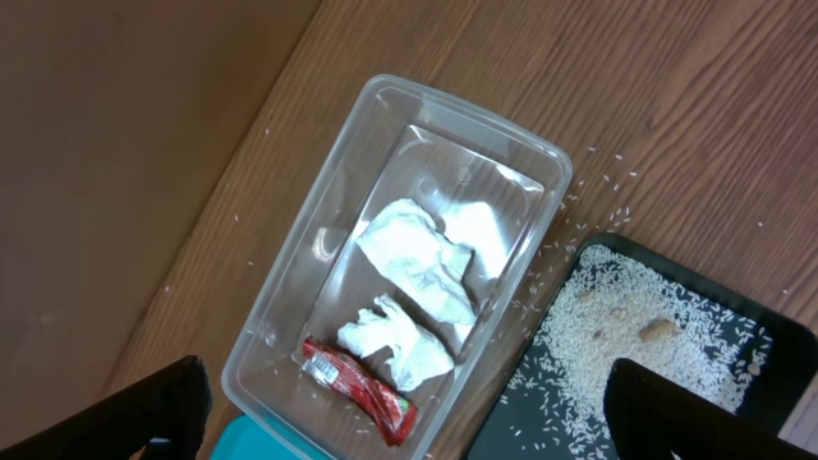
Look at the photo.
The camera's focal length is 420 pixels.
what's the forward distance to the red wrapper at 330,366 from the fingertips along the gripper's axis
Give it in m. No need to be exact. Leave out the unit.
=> 0.25
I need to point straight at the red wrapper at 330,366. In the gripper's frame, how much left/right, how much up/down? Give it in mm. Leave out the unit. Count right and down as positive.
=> -77, 228
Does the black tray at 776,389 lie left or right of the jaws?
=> right
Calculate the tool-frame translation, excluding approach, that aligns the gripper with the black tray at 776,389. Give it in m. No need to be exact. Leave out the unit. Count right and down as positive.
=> 0.30, 0.18
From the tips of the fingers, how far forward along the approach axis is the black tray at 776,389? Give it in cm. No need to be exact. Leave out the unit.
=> 18
